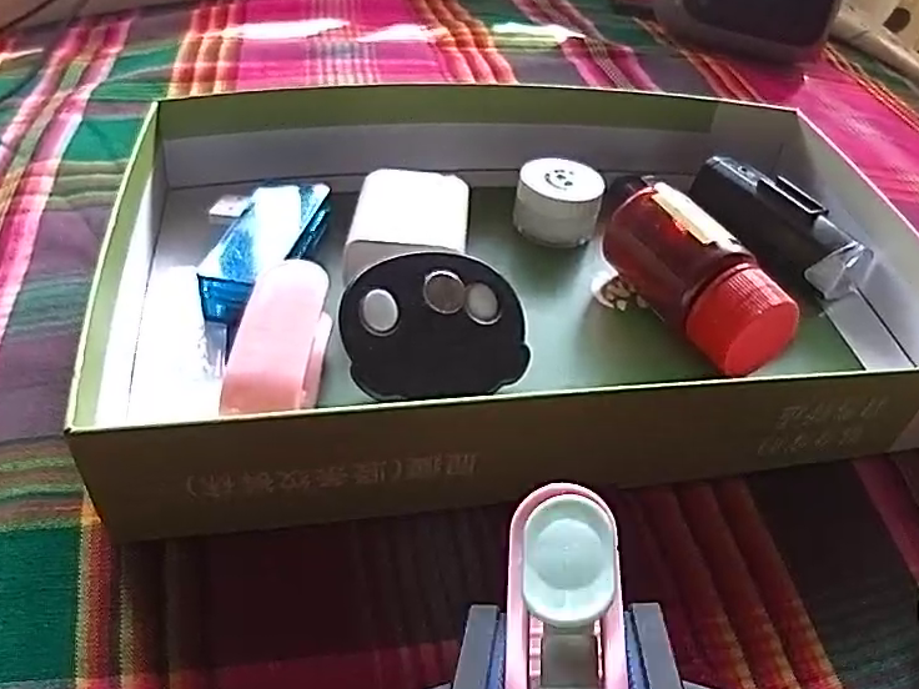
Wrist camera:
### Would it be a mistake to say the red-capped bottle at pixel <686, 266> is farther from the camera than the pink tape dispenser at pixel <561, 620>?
no

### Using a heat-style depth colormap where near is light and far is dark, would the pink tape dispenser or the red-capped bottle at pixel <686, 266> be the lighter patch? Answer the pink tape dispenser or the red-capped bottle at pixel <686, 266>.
the pink tape dispenser

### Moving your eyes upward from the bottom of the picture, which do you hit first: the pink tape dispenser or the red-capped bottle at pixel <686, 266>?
the pink tape dispenser

